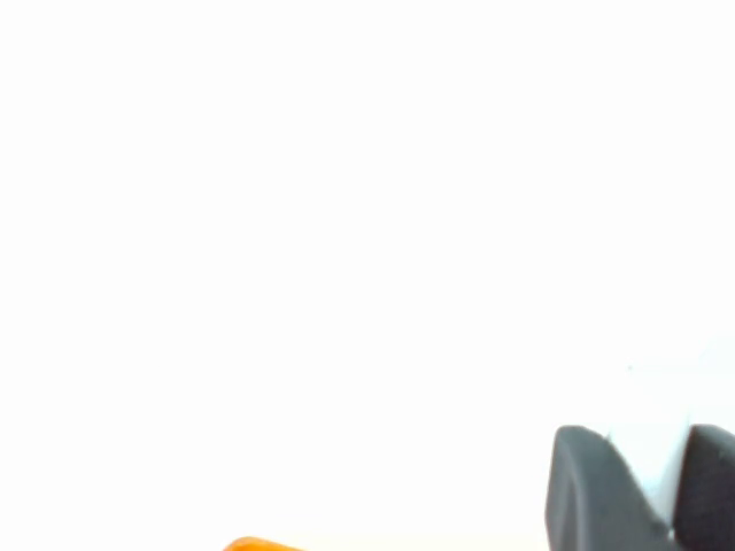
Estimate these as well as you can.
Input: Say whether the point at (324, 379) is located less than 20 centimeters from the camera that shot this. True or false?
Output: false
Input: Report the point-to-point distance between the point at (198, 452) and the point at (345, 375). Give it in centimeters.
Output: ~11.5 centimeters
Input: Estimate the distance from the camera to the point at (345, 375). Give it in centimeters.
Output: About 38.2 centimeters.
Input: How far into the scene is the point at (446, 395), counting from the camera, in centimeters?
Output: Its depth is about 37.0 centimeters.
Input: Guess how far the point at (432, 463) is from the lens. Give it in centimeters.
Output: Roughly 38.3 centimeters from the viewpoint.
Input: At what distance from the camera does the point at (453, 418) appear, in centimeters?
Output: The depth is 37.3 centimeters.
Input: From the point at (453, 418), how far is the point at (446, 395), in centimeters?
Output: My estimate is 1.4 centimeters.
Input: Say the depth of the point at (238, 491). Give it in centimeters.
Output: Depth: 42.5 centimeters.
